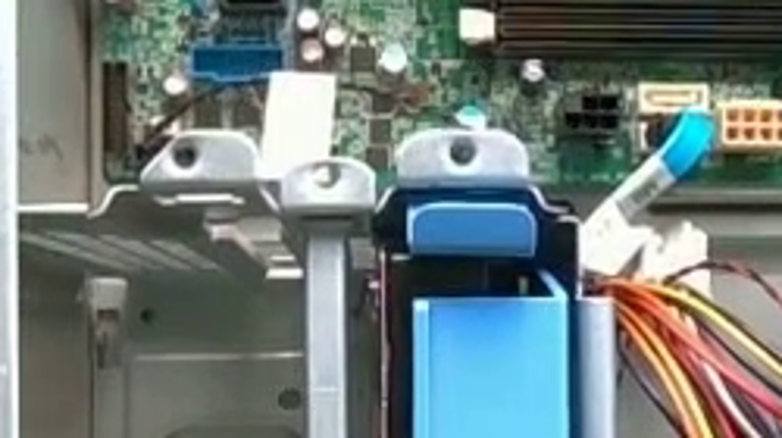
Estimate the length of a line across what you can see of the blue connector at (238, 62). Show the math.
Physical size ≈ 2.3 cm
Edge pixels: (189, 62), (283, 62)
Size in the image = 283 - 189 = 94 px
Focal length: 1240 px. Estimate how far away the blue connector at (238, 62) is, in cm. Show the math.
Distance from the camera = focal length * physical size / size in the image = 1240 * 2.3 / 94 = 30.3 cm
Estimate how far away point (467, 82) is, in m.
0.309
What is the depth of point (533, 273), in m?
0.170
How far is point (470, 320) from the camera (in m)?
0.165
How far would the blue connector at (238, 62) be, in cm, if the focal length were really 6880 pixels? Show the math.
Distance from the camera = focal length * physical size / size in the image = 6880 * 2.3 / 94 = 168.3 cm
